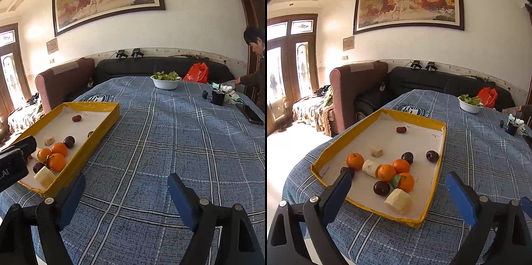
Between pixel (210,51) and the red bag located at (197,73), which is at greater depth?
Pixel (210,51) is farther.
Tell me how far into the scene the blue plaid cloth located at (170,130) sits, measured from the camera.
About 0.320 m.
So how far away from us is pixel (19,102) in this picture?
Depth: 2.244 m.
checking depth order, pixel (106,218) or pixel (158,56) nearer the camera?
Pixel (106,218) is the nearer one.
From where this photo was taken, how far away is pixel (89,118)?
0.395 m.
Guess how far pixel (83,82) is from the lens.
I'd estimate 1.641 m.
